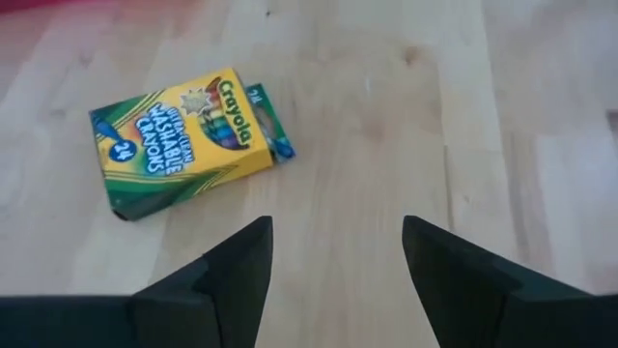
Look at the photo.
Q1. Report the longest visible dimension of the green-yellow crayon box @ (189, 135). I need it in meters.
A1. About 0.119 m

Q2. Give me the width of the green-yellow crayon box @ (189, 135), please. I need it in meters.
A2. About 0.074 m

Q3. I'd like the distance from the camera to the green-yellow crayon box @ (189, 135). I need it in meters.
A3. About 0.198 m

